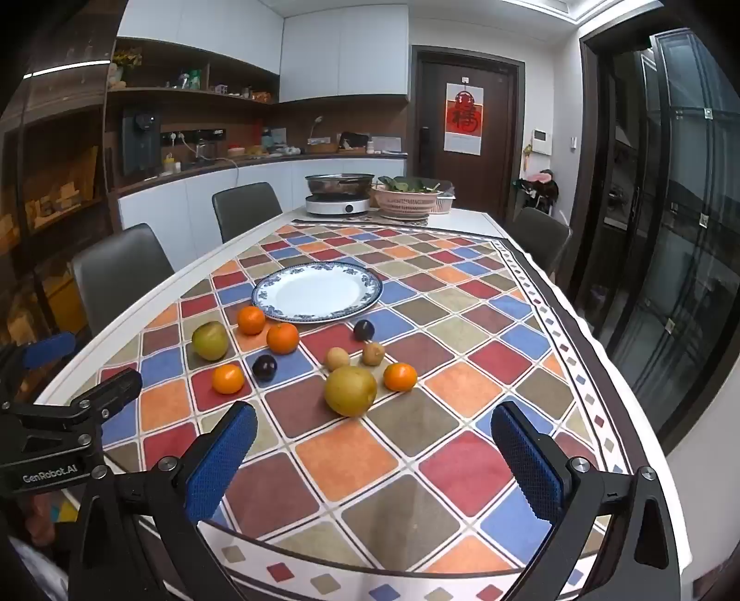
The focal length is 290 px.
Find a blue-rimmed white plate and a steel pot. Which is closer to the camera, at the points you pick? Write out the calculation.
Blue-rimmed white plate: pixel (318, 291), depth ≈ 47.2 cm
Steel pot: pixel (339, 184), depth ≈ 89.0 cm
Depths: 47.2 < 89.0
Answer: blue-rimmed white plate
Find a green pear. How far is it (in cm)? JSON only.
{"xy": [209, 341], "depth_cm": 29.8}
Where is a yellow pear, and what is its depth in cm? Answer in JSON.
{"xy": [350, 391], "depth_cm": 23.9}
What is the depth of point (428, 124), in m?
2.026
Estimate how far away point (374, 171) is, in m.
1.931
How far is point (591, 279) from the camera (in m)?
1.635
